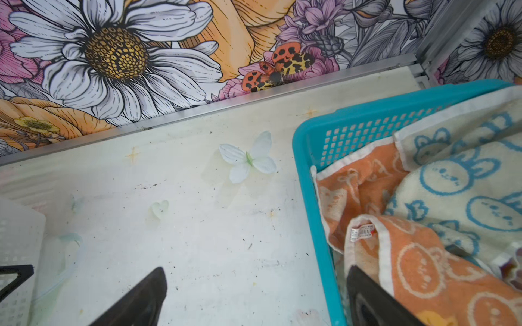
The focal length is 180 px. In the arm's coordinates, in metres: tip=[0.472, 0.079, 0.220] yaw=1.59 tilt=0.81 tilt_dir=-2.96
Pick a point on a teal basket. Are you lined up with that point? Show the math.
Teal basket: at (332, 135)
Where the gripper would land, going straight down: (276, 252)
Error right in the picture ~ 0.086 m
Error up in the picture ~ 0.142 m
Picture right, in the arm's axes = (cos(yaw), sin(yaw)) = (cos(1.59), sin(1.59)) = (-0.019, 1.000)
Picture up, in the arm's axes = (-sin(yaw), cos(yaw)) = (-1.000, -0.019)
Move = error right * picture right + error up * picture up = 0.086 * (-0.019, 1.000) + 0.142 * (-1.000, -0.019) = (-0.144, 0.083) m
Target = tip + move = (0.472, 0.079) + (-0.144, 0.083) = (0.328, 0.162) m
Length of the move = sqrt((-0.144)**2 + 0.083**2) = 0.166 m
Lined up (within 0.02 m)? 0.166 >= 0.02, so no
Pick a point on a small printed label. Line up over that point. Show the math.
Small printed label: at (363, 232)
Where the gripper would land, going straight down: (276, 252)
Error right in the picture ~ 0.110 m
Error up in the picture ~ 0.025 m
Picture right, in the arm's axes = (cos(yaw), sin(yaw)) = (cos(1.59), sin(1.59)) = (-0.019, 1.000)
Picture up, in the arm's axes = (-sin(yaw), cos(yaw)) = (-1.000, -0.019)
Move = error right * picture right + error up * picture up = 0.110 * (-0.019, 1.000) + 0.025 * (-1.000, -0.019) = (-0.027, 0.110) m
Target = tip + move = (0.472, 0.079) + (-0.027, 0.110) = (0.445, 0.189) m
Length of the move = sqrt((-0.027)**2 + 0.110**2) = 0.113 m
Lined up before the move (within 0.02 m)? 0.113 >= 0.02, so no
